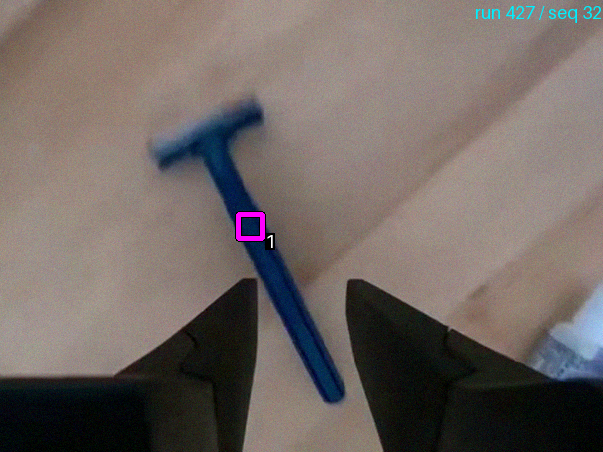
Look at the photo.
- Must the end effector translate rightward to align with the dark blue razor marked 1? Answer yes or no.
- no
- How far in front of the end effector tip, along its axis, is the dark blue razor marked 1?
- 3.2 centimetres along the approach axis.
